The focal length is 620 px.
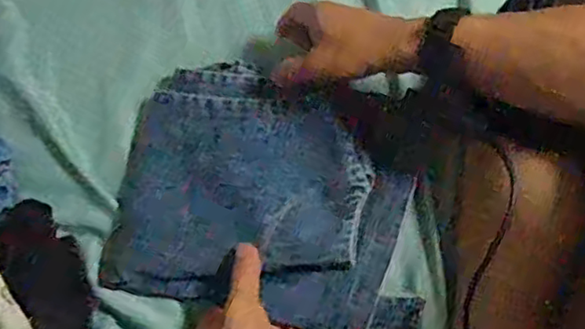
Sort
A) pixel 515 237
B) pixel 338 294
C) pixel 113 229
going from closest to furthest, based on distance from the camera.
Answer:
pixel 515 237 < pixel 338 294 < pixel 113 229

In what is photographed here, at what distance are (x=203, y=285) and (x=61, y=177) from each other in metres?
0.165

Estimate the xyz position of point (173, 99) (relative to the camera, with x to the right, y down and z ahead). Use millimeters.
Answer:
(-105, -60, 600)

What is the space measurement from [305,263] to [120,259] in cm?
16.1

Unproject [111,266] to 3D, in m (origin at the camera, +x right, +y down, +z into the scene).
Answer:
(-0.147, 0.085, 0.577)

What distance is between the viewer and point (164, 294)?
0.557 metres

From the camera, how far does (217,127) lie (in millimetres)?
583

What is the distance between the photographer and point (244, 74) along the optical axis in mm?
590

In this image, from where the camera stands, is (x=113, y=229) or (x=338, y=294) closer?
(x=338, y=294)

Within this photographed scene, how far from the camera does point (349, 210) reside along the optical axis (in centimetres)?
54.0

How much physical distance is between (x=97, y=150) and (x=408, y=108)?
29.0 centimetres

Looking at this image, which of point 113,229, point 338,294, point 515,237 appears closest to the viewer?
point 515,237

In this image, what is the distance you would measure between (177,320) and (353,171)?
0.611ft

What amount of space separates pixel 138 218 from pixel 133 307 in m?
0.075

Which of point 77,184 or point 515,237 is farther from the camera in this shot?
point 77,184

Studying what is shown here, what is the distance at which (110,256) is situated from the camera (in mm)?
581

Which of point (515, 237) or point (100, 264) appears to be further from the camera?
point (100, 264)

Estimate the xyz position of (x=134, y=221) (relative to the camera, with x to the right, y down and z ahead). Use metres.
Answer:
(-0.132, 0.048, 0.587)

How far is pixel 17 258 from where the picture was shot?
580mm

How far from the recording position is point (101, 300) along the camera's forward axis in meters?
0.571

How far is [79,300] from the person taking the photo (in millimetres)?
572

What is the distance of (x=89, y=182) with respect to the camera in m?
0.604

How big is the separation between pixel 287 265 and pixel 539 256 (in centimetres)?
20.5
